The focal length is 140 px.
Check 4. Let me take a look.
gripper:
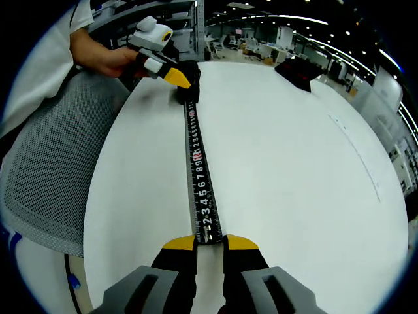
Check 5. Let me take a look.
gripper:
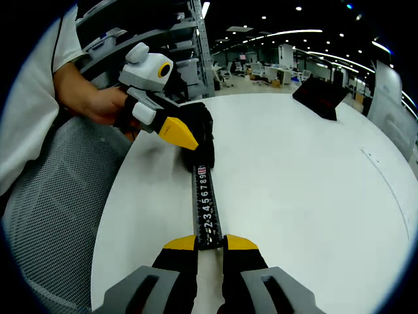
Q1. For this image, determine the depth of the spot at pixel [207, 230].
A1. 0.115 meters

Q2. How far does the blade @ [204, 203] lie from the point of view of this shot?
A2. 0.141 meters

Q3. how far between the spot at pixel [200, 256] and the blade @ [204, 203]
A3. 0.057 meters

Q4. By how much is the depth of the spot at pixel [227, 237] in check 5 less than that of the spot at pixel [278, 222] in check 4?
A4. 0.040 meters

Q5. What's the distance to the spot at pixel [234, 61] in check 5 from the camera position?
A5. 4.330 meters

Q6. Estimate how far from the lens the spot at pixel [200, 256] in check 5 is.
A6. 0.120 meters

